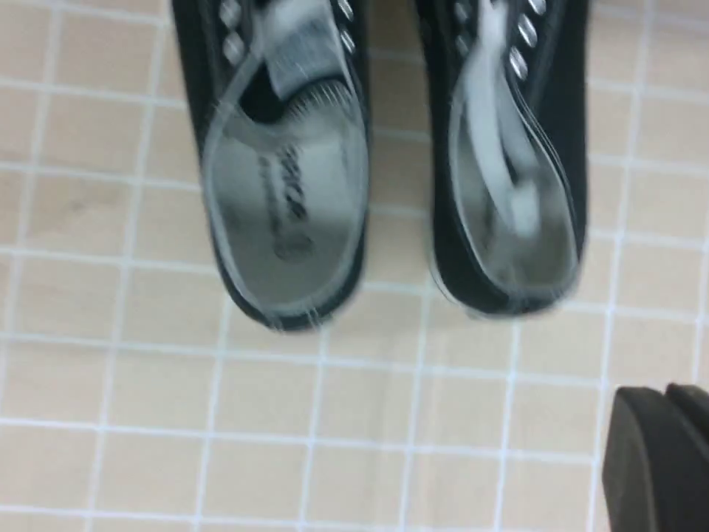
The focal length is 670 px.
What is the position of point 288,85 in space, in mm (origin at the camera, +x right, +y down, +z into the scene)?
(-24, -65, 245)

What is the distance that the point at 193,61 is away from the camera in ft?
0.888

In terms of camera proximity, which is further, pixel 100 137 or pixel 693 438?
pixel 100 137

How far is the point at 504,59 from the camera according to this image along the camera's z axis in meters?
0.255

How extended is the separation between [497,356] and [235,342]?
126 mm

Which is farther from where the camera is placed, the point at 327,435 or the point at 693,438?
the point at 327,435

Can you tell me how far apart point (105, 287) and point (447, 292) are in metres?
0.159

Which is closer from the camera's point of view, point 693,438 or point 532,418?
point 693,438

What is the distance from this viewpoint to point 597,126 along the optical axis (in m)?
0.329

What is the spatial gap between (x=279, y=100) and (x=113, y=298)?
0.433ft

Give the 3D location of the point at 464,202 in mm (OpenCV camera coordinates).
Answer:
(43, -25, 260)

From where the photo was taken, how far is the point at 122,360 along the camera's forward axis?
317mm

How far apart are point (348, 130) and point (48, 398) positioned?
0.185m

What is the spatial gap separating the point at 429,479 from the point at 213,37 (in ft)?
0.715

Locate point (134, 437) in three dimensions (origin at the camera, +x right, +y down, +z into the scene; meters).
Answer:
(-0.101, 0.079, 0.316)

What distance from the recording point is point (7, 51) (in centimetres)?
32.2

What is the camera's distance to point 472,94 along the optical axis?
0.843 feet

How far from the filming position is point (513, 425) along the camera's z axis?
322 millimetres

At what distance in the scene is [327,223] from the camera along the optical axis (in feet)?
0.986

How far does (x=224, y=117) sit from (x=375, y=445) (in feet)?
0.545

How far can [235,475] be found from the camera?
1.038ft
